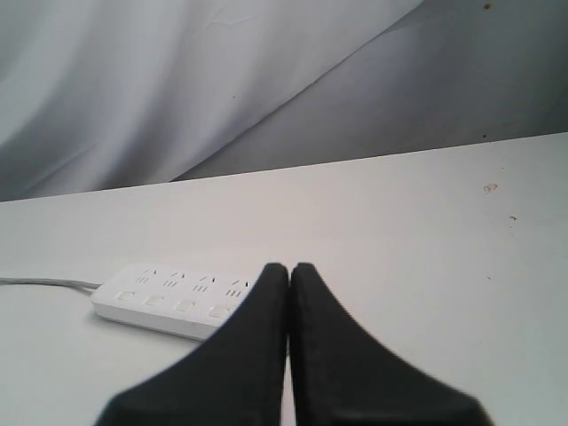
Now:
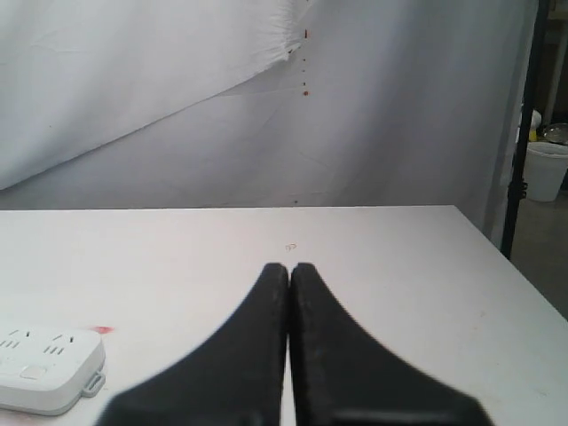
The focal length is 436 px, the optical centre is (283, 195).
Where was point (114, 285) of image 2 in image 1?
[308, 235]
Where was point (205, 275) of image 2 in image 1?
[394, 222]
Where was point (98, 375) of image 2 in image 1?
hidden
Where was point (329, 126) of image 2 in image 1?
[523, 40]
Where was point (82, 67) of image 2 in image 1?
[254, 35]
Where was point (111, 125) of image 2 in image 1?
[284, 86]
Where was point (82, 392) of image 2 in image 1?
hidden
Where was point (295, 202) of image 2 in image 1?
[485, 137]
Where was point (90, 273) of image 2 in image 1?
[287, 226]
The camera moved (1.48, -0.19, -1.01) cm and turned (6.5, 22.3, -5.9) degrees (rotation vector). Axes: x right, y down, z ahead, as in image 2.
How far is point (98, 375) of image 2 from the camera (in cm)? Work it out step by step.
In image 1: hidden, so can't triangulate
Depth ≈ 37.4 cm
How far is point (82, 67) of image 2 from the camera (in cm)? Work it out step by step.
In image 1: (254, 35)
Lens distortion: small
Corrected for the turn = (254, 35) rotated by (-6.5, -22.3, 5.9) degrees = (90, 65)
Shift in x = 90 - 82 = 8 px, too small to triangulate
Depth ≈ 81.5 cm
